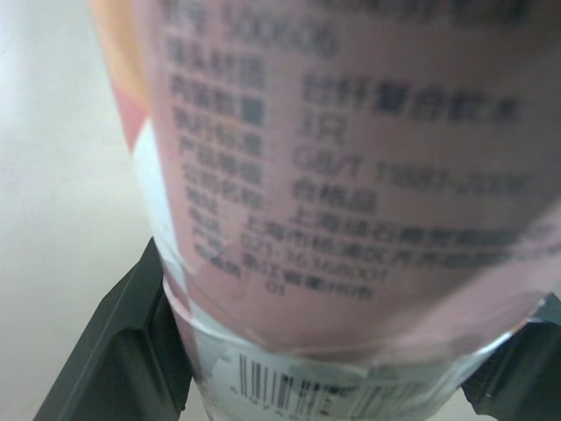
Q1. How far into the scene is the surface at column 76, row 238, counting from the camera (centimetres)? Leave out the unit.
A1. 10.7

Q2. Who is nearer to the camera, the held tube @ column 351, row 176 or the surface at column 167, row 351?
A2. held tube @ column 351, row 176

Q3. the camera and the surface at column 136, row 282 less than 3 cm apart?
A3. no

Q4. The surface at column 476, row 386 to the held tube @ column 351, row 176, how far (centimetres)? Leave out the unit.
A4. 5.3

